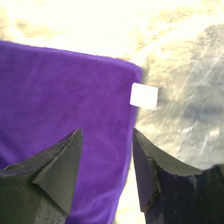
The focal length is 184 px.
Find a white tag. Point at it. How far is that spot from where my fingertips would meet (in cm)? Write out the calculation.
Where the fingertips would meet: pixel (106, 133), depth ≈ 14.9 cm
White tag: pixel (144, 95), depth ≈ 22.1 cm
Ahead = object depth - fingertip depth = 22.1 - 14.9 = 7.2 cm
Right of the fingertips ≈ 4.3 cm
Down from the fingertips ≈ -3.7 cm
Straight-line distance = √(ahead² + right² + down²) = √(7.2² + 4.3² + (-3.7)²) = 9.2 cm
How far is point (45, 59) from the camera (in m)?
0.222
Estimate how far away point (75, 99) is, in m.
0.229
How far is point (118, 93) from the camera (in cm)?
22.3
